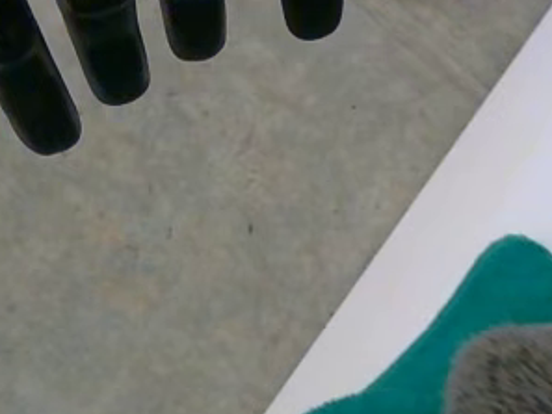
Which is nearer in depth, the spot at (x=188, y=268) or the spot at (x=549, y=292)? Answer in a sentence.
The spot at (x=188, y=268) and the spot at (x=549, y=292) differ in depth, and the closer of them is the spot at (x=549, y=292).
which is deeper the spot at (x=142, y=175) or the spot at (x=456, y=231)
Answer in a sentence.
Of the two, the spot at (x=142, y=175) and the spot at (x=456, y=231), the farther is the spot at (x=142, y=175).
Is the spot at (x=199, y=413) less than 24cm away from where the picture was taken? (Y/N)
N
